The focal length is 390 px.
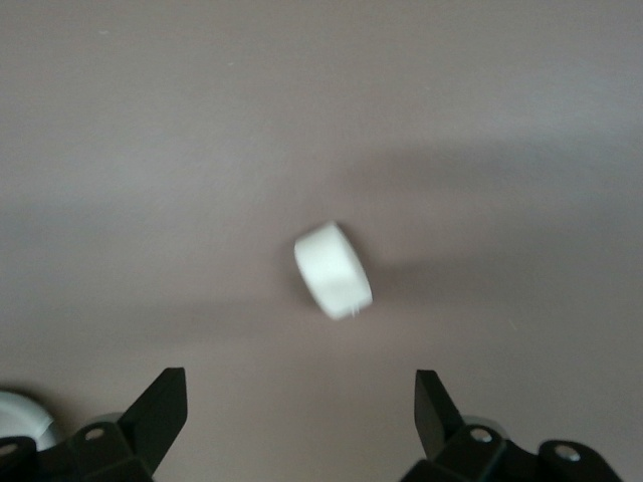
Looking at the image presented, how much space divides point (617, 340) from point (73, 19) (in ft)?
1.526

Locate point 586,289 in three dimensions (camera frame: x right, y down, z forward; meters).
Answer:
(0.200, 0.034, 0.294)

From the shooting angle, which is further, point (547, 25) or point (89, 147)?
point (89, 147)

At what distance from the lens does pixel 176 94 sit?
27.5cm

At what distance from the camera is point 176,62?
0.271 meters

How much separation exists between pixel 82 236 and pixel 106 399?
0.136 metres

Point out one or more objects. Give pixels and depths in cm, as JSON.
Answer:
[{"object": "small cream-white bun", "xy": [334, 269], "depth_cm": 25.6}]

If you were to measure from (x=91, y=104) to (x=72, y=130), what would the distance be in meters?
0.024

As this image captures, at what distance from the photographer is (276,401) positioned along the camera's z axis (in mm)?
316

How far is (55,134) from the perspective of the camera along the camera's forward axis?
0.924ft

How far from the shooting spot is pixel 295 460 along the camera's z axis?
1.066ft

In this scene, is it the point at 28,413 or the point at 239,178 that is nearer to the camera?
the point at 239,178

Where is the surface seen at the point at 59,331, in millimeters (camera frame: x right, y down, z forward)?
(-212, 69, 309)

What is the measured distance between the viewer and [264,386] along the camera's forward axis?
1.030 ft

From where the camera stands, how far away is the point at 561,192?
28.2cm

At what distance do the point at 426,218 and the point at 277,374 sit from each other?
6.64 inches

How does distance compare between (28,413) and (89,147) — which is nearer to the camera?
(89,147)

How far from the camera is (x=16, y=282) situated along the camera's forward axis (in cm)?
30.2
